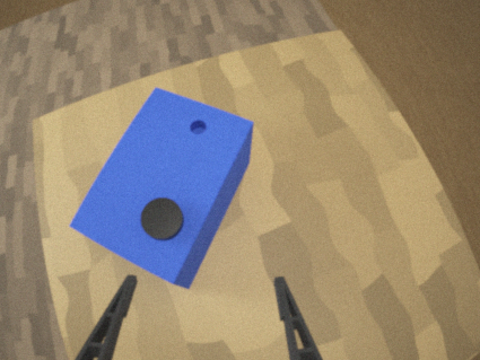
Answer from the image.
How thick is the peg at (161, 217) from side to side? ~25 mm
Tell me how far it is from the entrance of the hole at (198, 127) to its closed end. ~10 mm
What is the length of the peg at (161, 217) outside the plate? ~7 mm
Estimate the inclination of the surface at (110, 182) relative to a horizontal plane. ~0 deg
